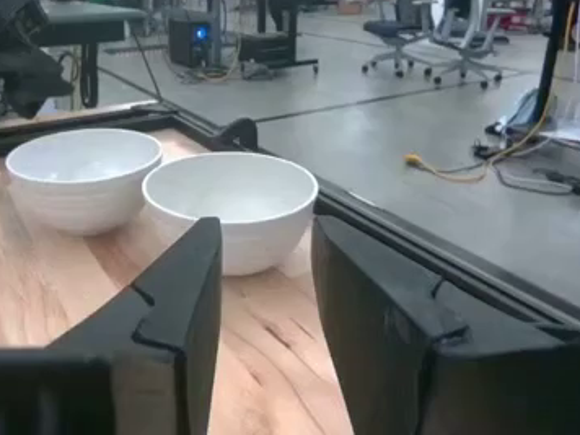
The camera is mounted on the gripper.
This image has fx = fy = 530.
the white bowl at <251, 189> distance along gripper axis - 14.6in
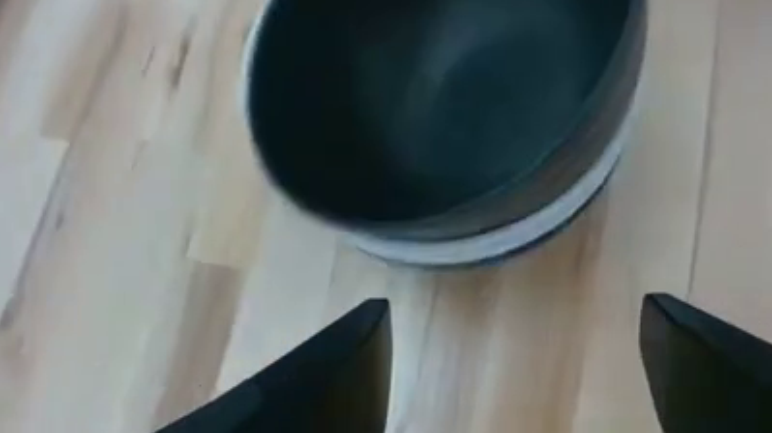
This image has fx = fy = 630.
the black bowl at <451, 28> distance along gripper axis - 7.3in
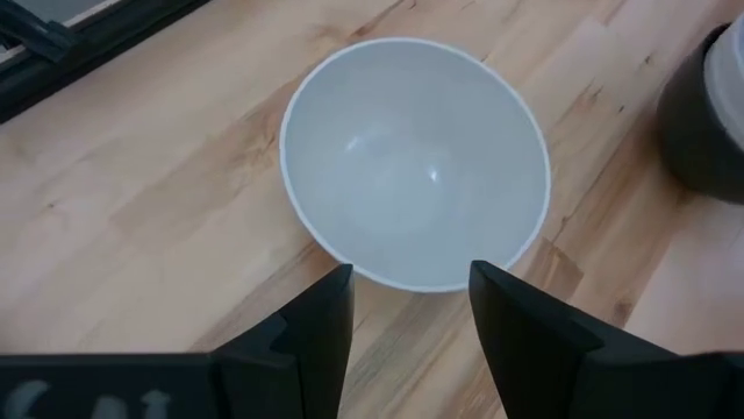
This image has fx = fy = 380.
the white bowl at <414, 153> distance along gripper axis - 6.9in
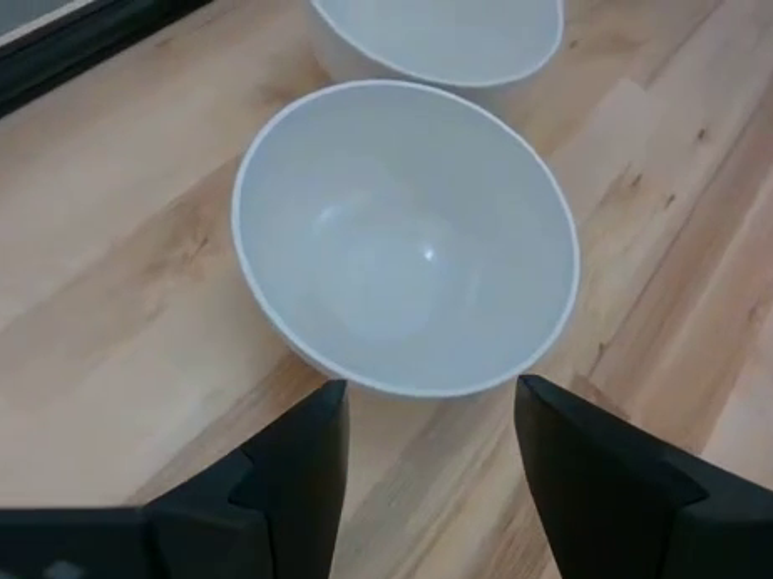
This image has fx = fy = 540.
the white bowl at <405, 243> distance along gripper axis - 7.5in
